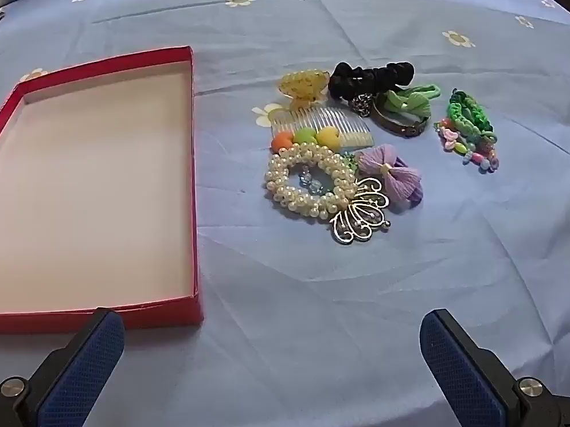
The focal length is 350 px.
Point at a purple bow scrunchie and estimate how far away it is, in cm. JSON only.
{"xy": [379, 161], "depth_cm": 24.4}
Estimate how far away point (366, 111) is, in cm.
30.3
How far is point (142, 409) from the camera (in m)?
0.149
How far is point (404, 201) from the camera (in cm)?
23.7
